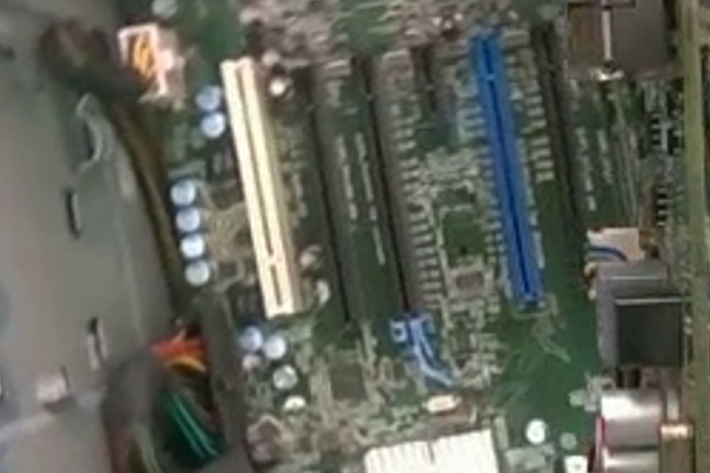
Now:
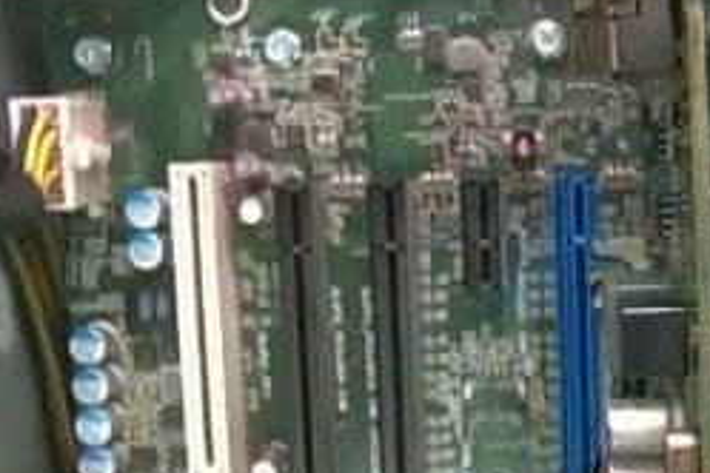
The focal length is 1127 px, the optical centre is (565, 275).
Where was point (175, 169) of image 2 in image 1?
[226, 66]
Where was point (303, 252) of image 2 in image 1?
[314, 110]
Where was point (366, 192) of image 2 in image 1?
[351, 69]
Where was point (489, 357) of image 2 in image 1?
[445, 168]
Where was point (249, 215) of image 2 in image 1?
[277, 89]
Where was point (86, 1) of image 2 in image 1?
out of view
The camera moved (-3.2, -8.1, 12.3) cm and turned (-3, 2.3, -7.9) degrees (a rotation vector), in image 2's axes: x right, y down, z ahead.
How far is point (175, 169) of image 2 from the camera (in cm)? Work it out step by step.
Match in image 1: (226, 66)
Lens distortion: small
Without the rotation = (226, 66) rotated by (3, -2.3, 7.9) degrees = (209, -48)
Parallax in y = -48 - 169 = -217 px
Pixels from centre = -48 - 275 = -323 px
Depth = (focal length * move down - pixels from centre * move ahead) / parallax = (1127 * (-8.1) - (-323) * 12.3) / (-217) = (-9128.7 - (-3972.9)) / (-217) = -5155.8 / (-217) = 23.8 cm
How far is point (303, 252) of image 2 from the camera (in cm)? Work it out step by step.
Match in image 1: (314, 110)
Lens distortion: small
Without the rotation = (314, 110) rotated by (3, -2.3, 7.9) degrees = (293, 11)
Parallax in y = 11 - 252 = -241 px
Pixels from centre = 11 - 275 = -264 px
Depth = (focal length * move down - pixels from centre * move ahead) / parallax = (1127 * (-8.1) - (-264) * 12.3) / (-241) = (-9128.7 - (-3247.2)) / (-241) = -5881.5 / (-241) = 24.4 cm
